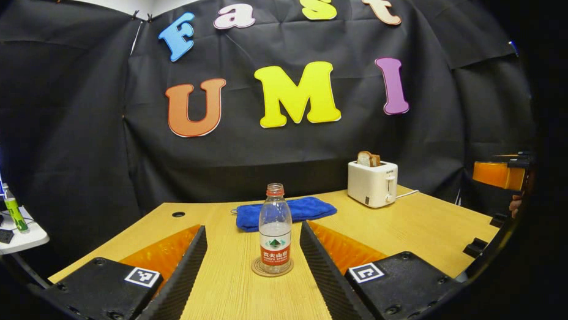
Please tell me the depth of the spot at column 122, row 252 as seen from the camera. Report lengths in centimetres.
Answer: Roughly 31.9 centimetres from the viewpoint.
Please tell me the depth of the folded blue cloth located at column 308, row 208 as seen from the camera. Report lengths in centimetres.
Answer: Roughly 61.2 centimetres from the viewpoint.
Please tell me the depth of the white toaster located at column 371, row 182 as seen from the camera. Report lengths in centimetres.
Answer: Roughly 60.1 centimetres from the viewpoint.
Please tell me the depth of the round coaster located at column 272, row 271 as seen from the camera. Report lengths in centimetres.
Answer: Roughly 32.2 centimetres from the viewpoint.
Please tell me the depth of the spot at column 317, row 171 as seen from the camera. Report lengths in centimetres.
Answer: Roughly 79.0 centimetres from the viewpoint.
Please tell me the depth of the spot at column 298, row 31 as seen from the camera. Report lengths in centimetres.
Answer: Roughly 71.2 centimetres from the viewpoint.
